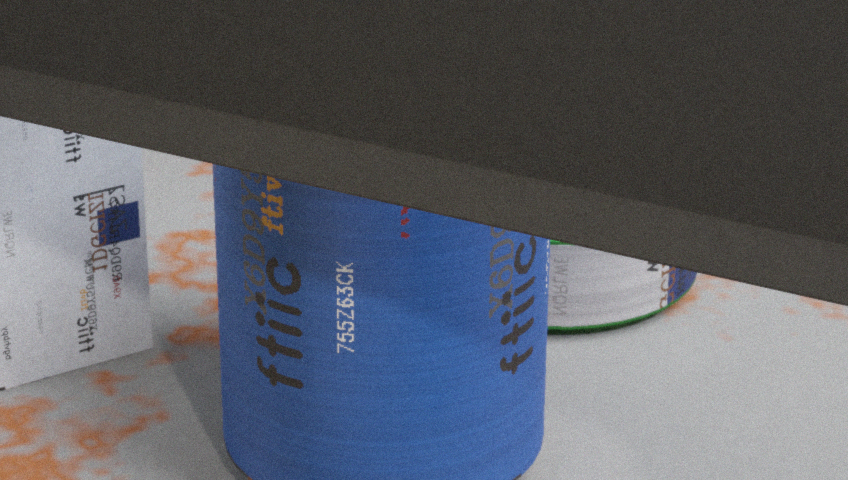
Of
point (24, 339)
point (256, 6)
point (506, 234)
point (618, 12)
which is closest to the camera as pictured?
point (618, 12)

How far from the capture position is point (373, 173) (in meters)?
0.399

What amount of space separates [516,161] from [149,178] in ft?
1.125

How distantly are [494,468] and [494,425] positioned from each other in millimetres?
12

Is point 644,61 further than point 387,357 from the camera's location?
No

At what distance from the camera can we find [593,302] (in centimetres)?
60.6

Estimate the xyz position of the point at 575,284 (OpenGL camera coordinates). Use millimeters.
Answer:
(42, -12, -603)

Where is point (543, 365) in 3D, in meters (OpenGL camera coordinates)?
(0.029, -0.031, -0.537)

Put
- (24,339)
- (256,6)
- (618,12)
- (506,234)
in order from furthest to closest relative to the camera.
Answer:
(24,339) → (506,234) → (256,6) → (618,12)

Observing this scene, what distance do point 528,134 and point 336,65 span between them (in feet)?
0.126

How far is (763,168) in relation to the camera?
36.1 centimetres

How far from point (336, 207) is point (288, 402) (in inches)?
2.14

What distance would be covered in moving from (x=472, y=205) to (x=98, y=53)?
0.264ft

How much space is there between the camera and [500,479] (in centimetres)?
52.9

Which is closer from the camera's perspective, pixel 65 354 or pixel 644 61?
pixel 644 61

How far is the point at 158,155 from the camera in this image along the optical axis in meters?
0.726

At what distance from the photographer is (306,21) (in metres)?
0.392

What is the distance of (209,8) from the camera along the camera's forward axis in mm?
401

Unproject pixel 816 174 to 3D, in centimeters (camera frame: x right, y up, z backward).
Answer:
(6.4, 1.1, -35.7)

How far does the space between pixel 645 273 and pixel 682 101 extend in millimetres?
249

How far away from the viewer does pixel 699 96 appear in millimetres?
361

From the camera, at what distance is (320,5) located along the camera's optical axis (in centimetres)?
38.9
